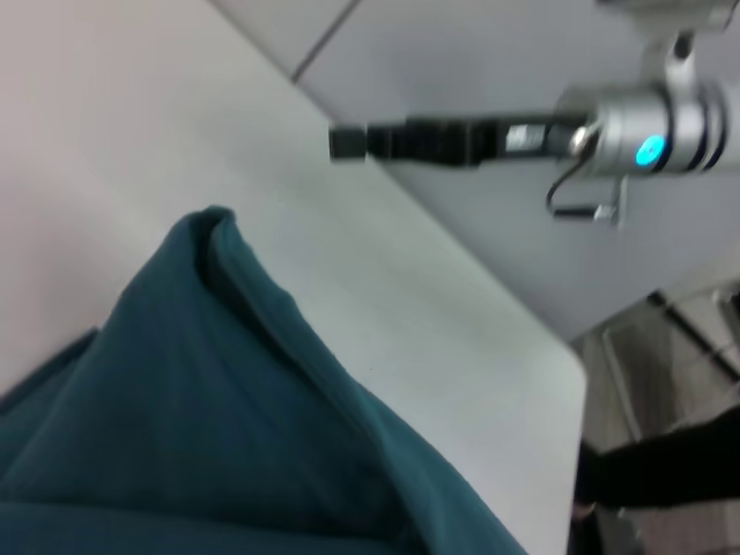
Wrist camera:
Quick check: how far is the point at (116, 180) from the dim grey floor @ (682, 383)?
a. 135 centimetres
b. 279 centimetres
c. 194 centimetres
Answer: b
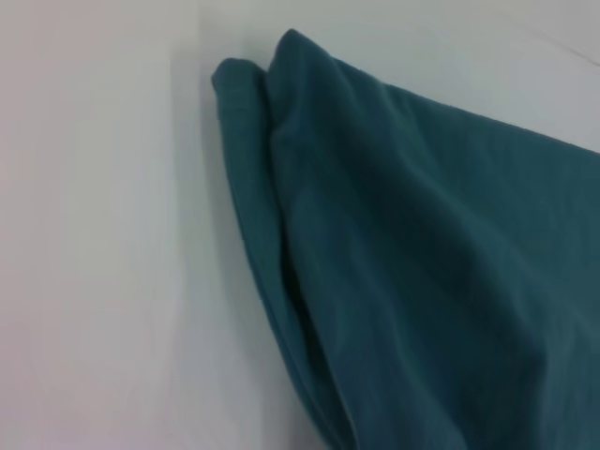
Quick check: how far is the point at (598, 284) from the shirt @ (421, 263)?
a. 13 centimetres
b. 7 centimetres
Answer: a
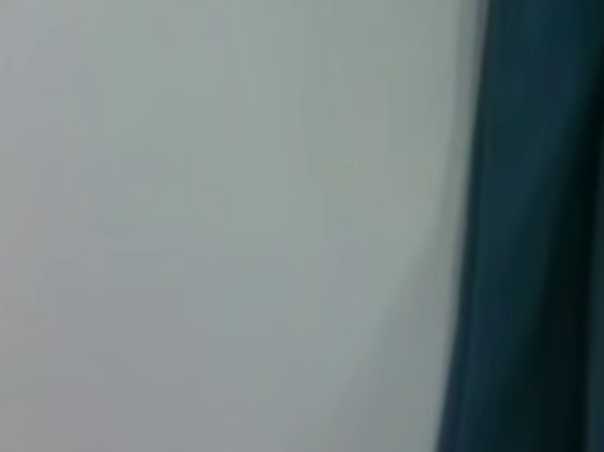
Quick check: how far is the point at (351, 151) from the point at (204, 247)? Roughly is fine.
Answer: 3 centimetres.
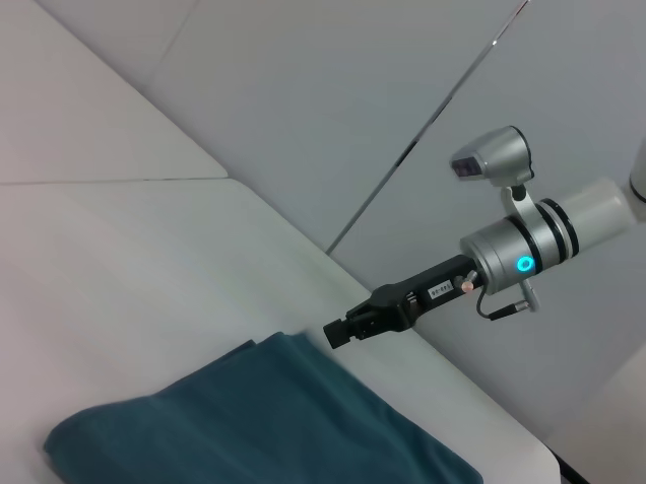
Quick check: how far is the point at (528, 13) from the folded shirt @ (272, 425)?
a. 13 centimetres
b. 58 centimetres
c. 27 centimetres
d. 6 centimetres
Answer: b
